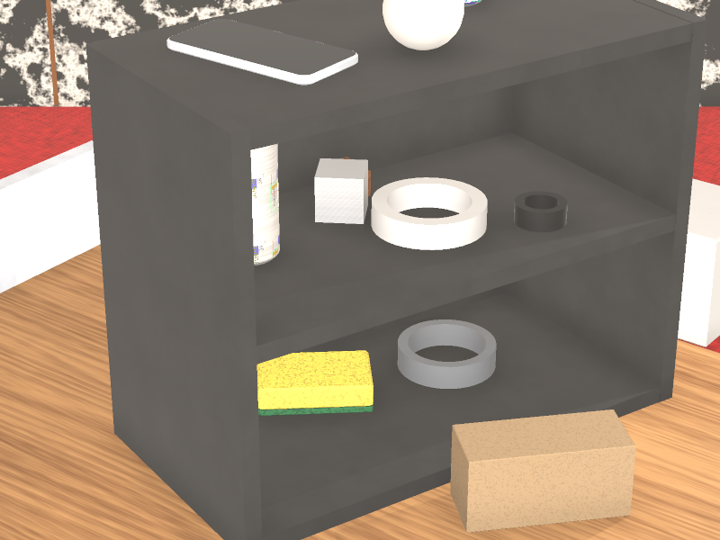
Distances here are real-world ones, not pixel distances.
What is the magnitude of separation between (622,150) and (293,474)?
1.409ft

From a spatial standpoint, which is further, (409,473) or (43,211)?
(43,211)

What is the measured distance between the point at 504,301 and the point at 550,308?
0.201ft

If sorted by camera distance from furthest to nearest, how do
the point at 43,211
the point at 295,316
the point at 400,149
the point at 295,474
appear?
the point at 43,211 > the point at 400,149 > the point at 295,474 > the point at 295,316

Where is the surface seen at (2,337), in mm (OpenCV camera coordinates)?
(-366, 69, 1779)

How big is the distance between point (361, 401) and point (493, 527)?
20.1cm

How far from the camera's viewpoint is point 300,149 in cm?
161.0

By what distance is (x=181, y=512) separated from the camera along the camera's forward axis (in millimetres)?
1497

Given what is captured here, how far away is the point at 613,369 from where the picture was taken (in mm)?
1687

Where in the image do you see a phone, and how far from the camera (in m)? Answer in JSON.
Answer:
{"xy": [263, 51], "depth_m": 1.403}

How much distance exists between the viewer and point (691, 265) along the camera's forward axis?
303.8 cm

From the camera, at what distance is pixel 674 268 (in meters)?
1.602

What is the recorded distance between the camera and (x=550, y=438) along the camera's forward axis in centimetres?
147.1

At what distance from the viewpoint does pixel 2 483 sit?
153.7 cm

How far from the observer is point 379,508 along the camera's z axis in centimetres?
150.1

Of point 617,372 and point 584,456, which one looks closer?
point 584,456

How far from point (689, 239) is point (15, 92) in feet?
5.964

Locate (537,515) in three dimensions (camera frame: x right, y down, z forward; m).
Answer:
(0.151, 0.208, 1.475)
